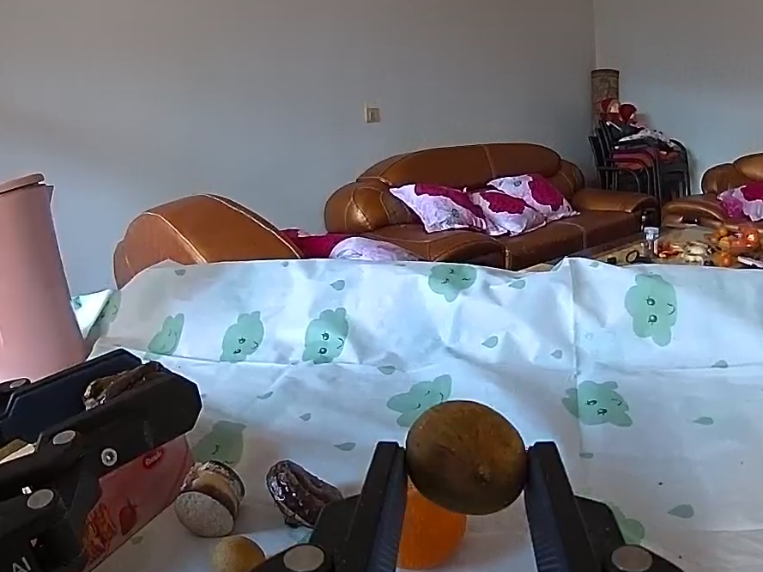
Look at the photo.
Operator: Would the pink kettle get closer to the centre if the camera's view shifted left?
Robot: Yes
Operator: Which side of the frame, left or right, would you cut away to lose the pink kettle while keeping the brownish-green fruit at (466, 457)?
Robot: Left
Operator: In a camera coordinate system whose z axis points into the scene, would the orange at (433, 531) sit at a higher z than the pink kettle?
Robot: No
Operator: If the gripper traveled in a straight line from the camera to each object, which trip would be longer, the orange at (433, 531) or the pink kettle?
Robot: The pink kettle
